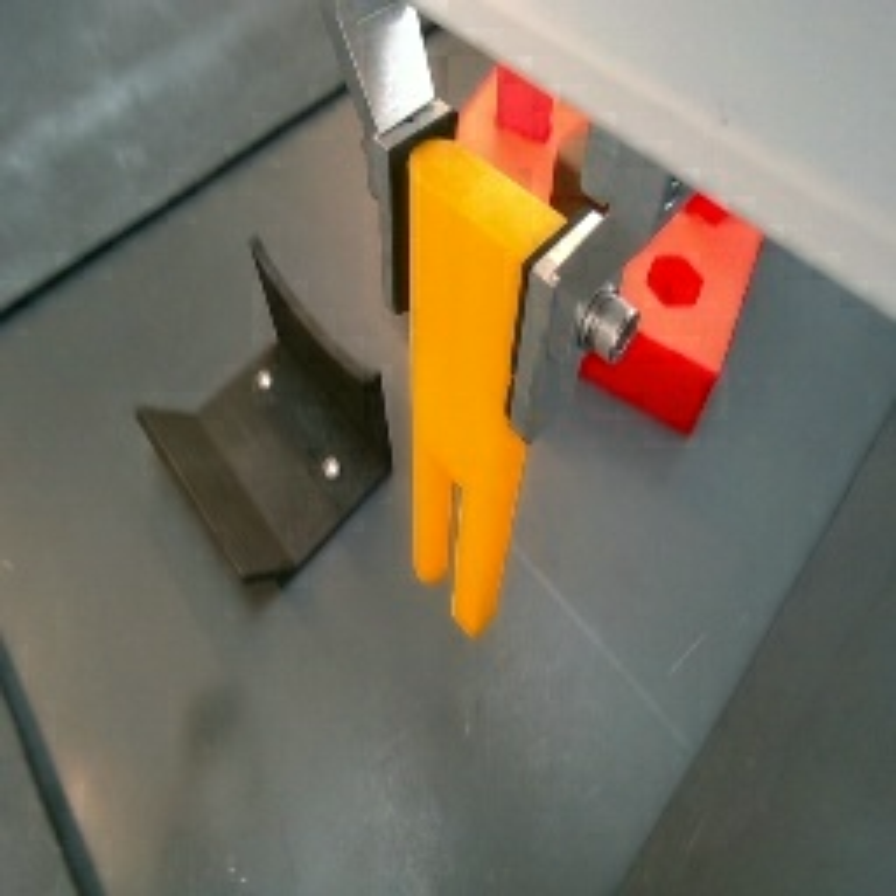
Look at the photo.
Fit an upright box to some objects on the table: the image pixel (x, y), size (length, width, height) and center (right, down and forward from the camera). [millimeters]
- black metal bracket: [274, 463]; [119, 104, 60]; [-113, -8, 333] mm

